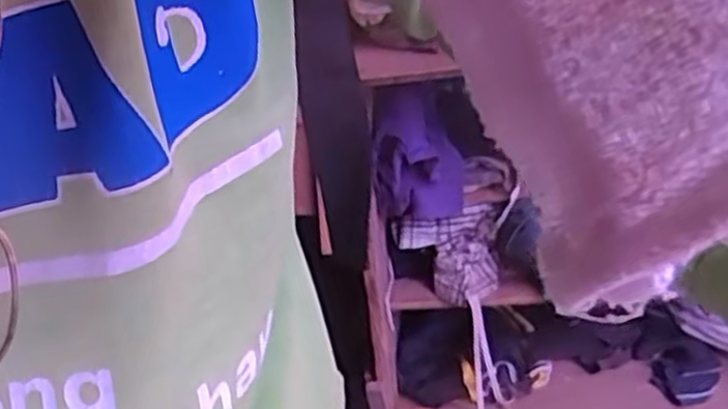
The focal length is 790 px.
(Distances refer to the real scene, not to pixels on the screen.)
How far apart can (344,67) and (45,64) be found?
0.131 meters

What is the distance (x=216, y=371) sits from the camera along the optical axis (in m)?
0.239

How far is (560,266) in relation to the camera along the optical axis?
0.309 feet

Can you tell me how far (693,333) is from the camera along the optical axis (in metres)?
1.324

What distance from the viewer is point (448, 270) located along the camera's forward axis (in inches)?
46.98

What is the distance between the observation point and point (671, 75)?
0.081 meters

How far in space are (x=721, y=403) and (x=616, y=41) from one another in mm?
1302

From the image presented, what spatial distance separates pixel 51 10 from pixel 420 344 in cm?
119.6

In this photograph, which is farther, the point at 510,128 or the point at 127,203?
the point at 127,203

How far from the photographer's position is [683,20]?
79mm

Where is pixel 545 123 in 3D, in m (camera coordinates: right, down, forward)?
(0.020, -0.009, 0.095)

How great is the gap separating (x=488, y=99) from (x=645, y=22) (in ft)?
0.081

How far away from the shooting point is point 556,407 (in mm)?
1290

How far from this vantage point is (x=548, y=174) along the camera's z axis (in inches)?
3.84

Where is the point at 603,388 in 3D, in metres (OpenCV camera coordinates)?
(0.372, 0.295, 1.323)

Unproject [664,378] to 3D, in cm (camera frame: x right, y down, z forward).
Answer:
(45.7, 27.1, 130.6)

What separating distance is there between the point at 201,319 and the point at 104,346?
3.2 centimetres

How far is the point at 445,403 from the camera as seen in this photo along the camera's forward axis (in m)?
1.275

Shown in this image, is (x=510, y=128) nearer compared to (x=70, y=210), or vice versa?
(x=510, y=128)
